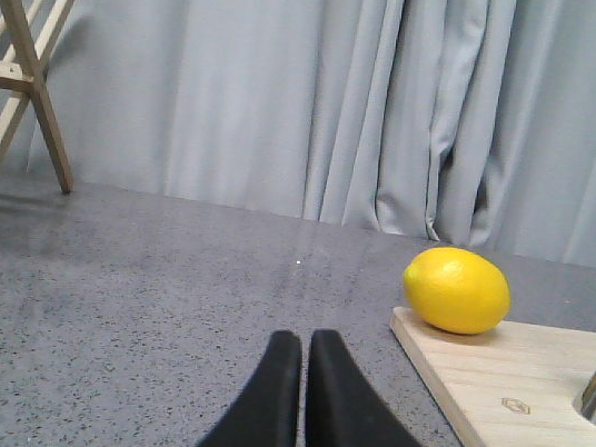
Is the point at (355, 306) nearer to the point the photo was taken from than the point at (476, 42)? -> Yes.
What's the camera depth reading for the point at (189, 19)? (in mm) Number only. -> 725
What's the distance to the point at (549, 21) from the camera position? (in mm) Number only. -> 721
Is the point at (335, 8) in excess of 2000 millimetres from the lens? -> No.
